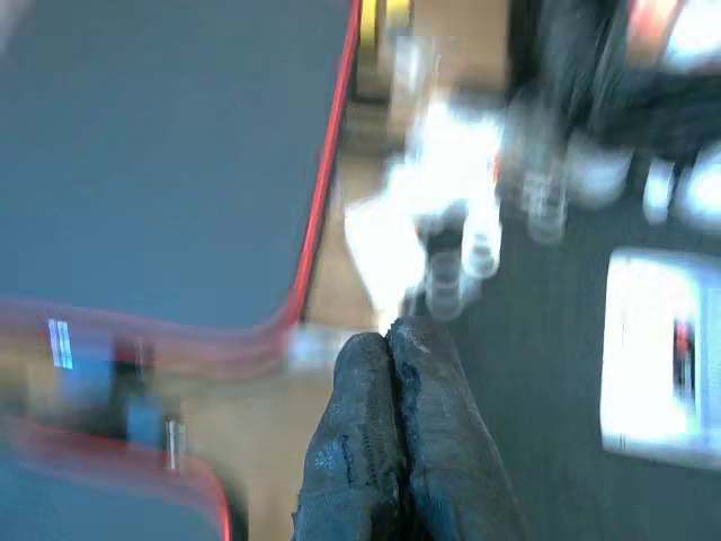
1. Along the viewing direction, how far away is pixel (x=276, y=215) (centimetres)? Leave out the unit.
27.3
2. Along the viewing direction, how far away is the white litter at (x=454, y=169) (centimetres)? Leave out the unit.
80.3
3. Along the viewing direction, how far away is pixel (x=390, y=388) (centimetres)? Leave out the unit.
7.6
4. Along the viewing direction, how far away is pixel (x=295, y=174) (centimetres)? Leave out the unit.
28.2
